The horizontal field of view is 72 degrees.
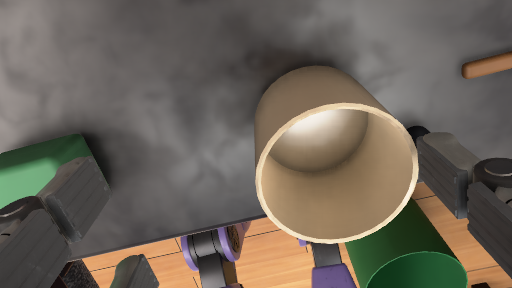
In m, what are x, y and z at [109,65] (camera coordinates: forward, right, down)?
(0.211, -0.088, -0.047)

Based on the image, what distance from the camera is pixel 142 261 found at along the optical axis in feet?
0.53

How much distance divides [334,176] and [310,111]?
0.305 ft

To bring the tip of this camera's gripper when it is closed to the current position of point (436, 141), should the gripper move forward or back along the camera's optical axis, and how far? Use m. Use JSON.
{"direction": "back", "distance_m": 0.020}

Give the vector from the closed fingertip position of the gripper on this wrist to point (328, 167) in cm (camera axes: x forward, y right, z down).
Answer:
(8.6, 4.4, -0.5)

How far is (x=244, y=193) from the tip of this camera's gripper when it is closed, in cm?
10.1

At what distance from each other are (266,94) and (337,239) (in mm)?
91

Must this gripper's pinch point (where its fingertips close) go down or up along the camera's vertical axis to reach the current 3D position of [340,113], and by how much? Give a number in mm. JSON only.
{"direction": "up", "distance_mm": 40}

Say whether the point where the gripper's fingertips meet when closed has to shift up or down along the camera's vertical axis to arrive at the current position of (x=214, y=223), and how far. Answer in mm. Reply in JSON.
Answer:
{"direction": "down", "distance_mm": 39}

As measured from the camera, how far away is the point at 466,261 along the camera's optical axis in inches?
51.74

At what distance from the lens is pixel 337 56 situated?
0.21 metres

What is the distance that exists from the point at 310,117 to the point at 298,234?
0.08 meters

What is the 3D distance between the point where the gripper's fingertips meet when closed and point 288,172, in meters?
0.08

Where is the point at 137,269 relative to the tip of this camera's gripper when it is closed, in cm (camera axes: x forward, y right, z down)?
(0.4, -5.8, 3.5)

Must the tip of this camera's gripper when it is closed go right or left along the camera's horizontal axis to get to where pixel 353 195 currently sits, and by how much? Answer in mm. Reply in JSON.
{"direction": "right", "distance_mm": 52}

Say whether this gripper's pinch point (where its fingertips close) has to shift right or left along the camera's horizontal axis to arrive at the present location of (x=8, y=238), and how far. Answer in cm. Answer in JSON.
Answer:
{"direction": "left", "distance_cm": 7.5}

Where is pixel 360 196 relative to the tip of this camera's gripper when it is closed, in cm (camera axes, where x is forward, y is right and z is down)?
(4.7, 5.5, 0.9)

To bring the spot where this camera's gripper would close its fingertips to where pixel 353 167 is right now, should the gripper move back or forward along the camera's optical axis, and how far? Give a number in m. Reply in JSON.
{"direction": "forward", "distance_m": 0.072}

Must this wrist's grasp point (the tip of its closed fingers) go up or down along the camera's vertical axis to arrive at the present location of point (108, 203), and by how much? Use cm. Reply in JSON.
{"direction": "down", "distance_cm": 2.2}

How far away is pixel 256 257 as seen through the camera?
1.29 meters
